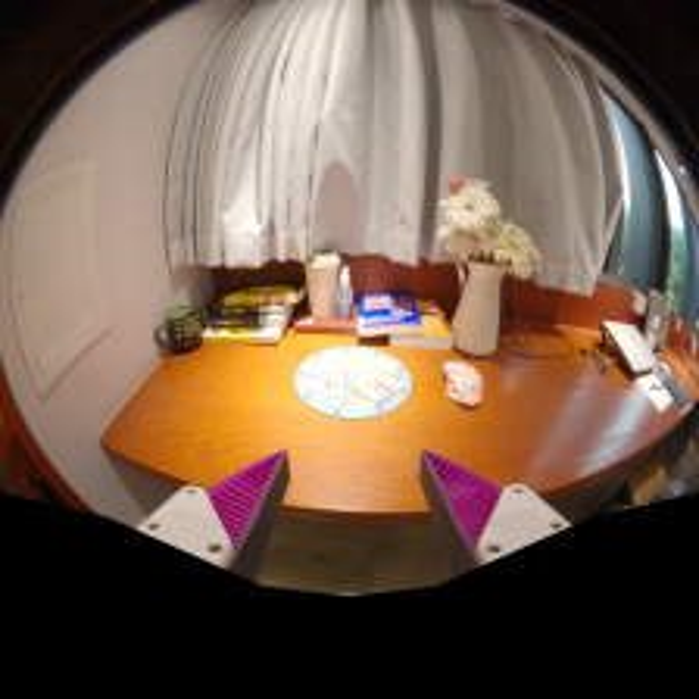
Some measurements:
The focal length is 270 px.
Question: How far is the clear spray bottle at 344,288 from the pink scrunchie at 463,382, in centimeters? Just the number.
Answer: 34.3

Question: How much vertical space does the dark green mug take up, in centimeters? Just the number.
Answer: 10.0

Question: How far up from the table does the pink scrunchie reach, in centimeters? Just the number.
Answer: 3.8

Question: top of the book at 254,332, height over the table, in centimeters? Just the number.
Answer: 2.9

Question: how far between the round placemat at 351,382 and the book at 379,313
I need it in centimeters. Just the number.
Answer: 21.8

